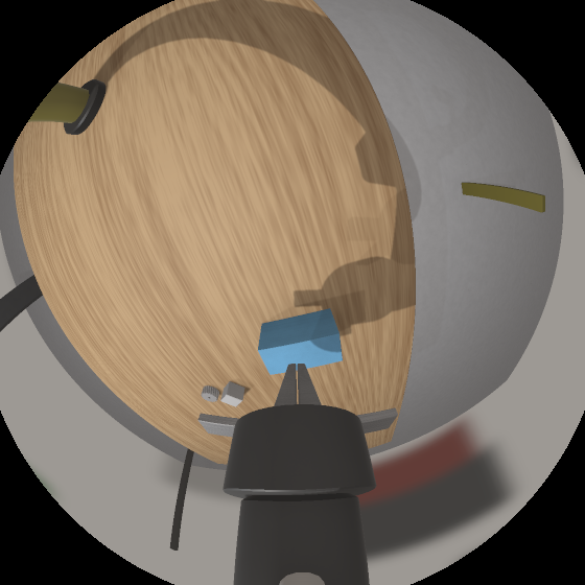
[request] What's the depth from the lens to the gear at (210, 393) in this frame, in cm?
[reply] It's about 28.7 cm away.
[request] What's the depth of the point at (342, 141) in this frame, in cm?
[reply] It's about 14.6 cm away.
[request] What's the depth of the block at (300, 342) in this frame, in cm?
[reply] It's about 19.2 cm away.
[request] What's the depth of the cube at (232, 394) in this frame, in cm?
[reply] It's about 27.3 cm away.
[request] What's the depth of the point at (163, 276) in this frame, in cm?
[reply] It's about 20.3 cm away.
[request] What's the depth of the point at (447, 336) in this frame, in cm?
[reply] It's about 131.3 cm away.
